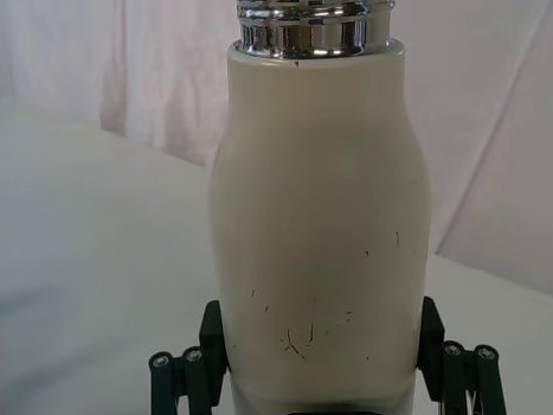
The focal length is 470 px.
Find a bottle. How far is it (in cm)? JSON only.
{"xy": [320, 197], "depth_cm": 11.8}
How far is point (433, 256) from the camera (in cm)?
49.1
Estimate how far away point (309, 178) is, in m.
0.117
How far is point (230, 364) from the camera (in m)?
0.155
